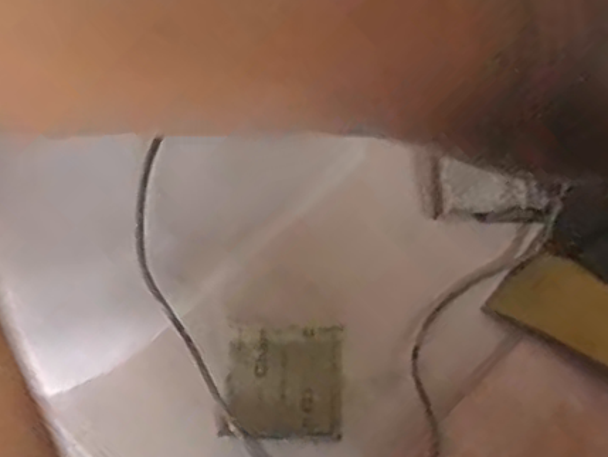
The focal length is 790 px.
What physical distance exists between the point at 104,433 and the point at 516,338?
0.396 meters

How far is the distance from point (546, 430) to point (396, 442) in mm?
141

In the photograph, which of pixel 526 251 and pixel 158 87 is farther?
pixel 526 251

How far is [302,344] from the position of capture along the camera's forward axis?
2.513 ft

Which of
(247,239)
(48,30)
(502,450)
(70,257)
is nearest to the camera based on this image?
(48,30)

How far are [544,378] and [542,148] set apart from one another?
0.455 m

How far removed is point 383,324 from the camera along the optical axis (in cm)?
85.6

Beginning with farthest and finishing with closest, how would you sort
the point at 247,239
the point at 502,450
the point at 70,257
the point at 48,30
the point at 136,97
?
the point at 247,239 > the point at 502,450 > the point at 70,257 > the point at 136,97 > the point at 48,30

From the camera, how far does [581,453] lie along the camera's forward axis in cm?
71.2

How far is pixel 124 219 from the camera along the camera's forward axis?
611 millimetres

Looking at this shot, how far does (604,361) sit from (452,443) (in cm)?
16.6

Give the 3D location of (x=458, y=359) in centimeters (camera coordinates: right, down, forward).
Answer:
(14.8, 12.6, 74.9)

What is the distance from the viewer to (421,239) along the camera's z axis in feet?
2.831

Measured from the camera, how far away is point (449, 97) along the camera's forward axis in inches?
12.29

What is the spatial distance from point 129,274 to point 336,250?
28.2cm

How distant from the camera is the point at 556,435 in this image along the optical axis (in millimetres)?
718

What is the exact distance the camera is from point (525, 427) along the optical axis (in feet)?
2.372

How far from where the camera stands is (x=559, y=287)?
0.791 metres

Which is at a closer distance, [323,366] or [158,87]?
[158,87]

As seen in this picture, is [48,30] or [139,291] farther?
[139,291]

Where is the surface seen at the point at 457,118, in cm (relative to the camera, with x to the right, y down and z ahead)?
(6.2, -4.4, 31.7)

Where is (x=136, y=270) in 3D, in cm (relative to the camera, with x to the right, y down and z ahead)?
(-13.4, 3.4, 63.6)
